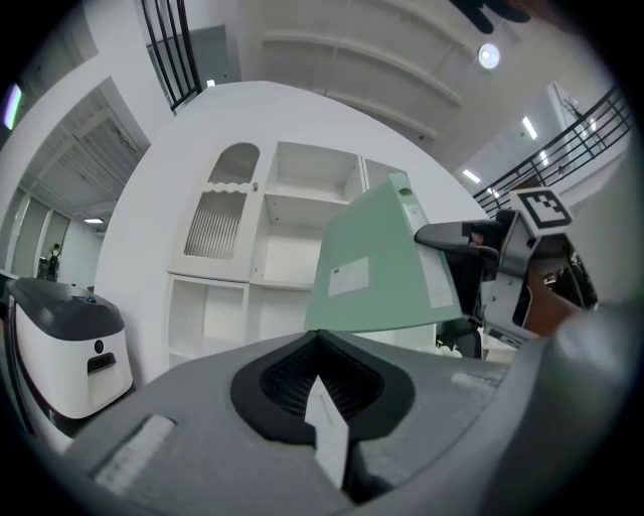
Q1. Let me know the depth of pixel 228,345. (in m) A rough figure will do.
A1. It's 0.56 m away.

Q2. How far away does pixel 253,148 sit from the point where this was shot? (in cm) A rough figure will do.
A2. It's roughly 56 cm from the lens.

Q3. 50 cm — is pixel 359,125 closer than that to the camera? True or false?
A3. False.

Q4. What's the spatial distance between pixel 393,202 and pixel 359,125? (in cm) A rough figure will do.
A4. I get 151 cm.

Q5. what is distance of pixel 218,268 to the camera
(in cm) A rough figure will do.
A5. The camera is 41 cm from pixel 218,268.

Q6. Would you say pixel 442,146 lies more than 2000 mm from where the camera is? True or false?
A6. True.

